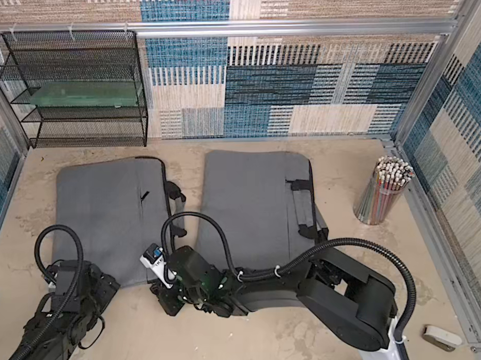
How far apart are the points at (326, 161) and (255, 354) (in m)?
0.63
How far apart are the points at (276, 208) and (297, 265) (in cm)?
45.9
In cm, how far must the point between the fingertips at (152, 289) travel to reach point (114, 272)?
10.1
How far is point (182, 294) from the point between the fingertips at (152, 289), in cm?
14.3
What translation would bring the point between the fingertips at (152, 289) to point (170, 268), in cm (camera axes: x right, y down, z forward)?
5.5, -8.9, -17.8
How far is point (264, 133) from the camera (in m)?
1.27
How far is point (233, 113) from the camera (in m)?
1.20
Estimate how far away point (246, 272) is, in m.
0.69
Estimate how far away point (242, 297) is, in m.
0.67
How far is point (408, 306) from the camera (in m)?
0.50
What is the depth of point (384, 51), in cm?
104.9
